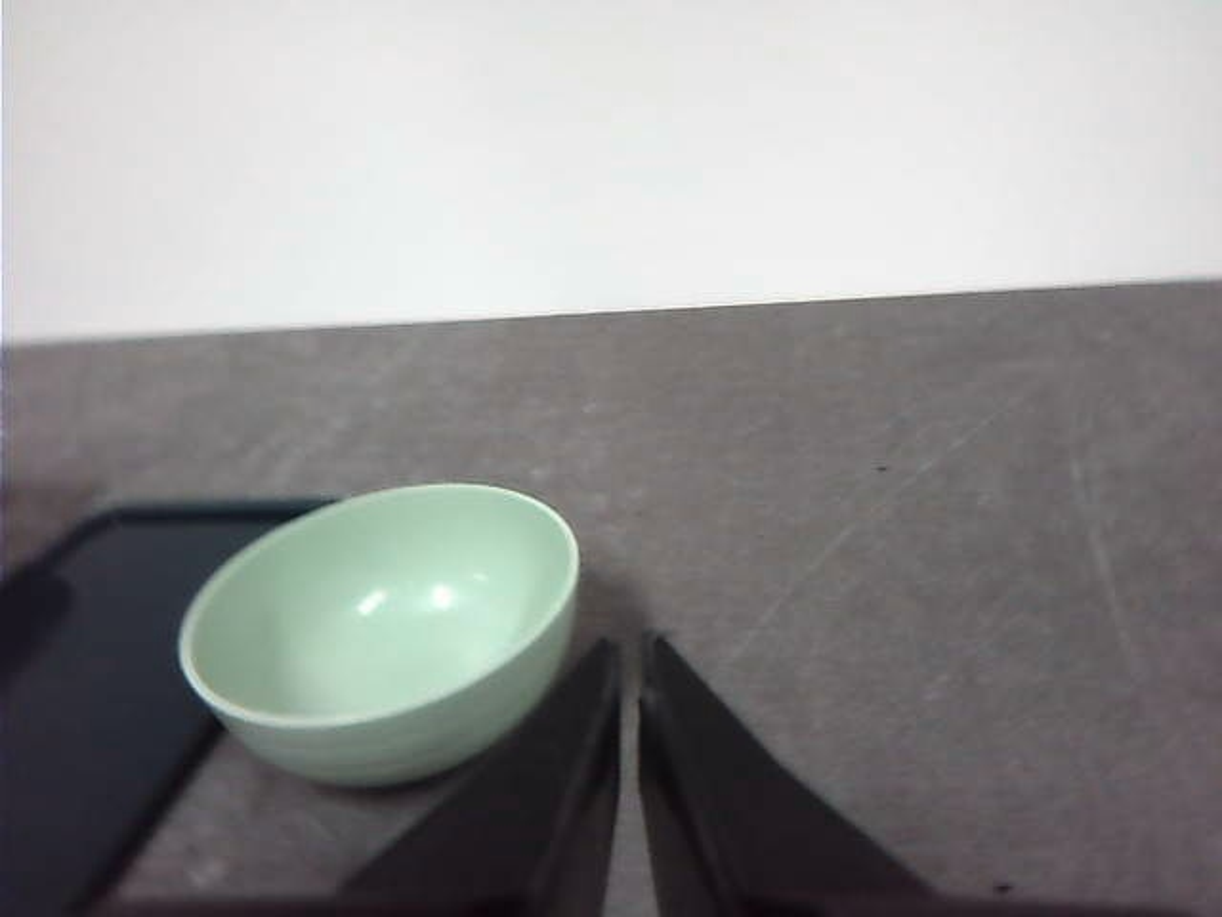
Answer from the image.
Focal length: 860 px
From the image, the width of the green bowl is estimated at 122 millimeters.
